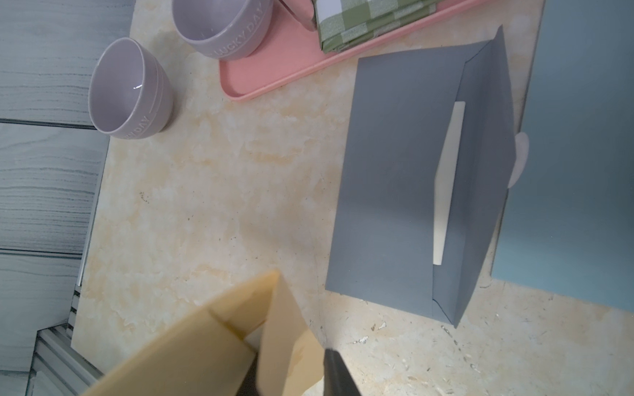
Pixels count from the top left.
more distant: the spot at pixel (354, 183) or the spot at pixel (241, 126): The spot at pixel (241, 126).
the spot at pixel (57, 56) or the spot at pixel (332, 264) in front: The spot at pixel (332, 264).
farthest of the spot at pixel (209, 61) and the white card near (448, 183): The spot at pixel (209, 61).
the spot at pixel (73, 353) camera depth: 36 cm.
